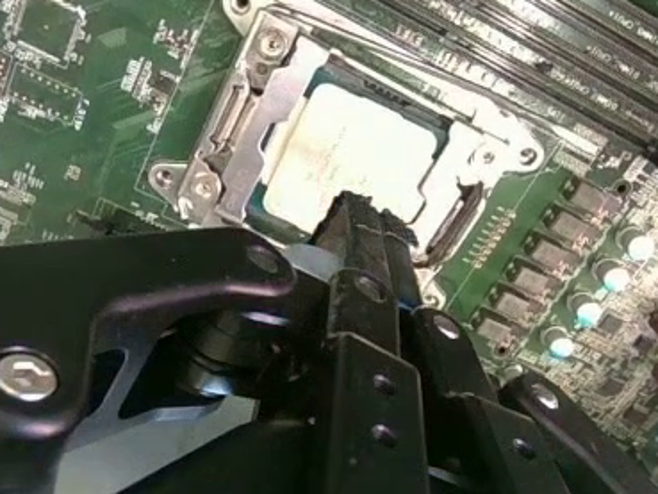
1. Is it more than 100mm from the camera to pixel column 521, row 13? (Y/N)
Y.
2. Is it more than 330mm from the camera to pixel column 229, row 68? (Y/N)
N.
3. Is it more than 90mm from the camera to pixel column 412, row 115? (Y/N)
Y.
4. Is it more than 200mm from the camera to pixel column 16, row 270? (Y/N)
N.
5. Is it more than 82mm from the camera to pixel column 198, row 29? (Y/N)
Y.
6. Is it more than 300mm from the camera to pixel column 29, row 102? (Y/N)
N.
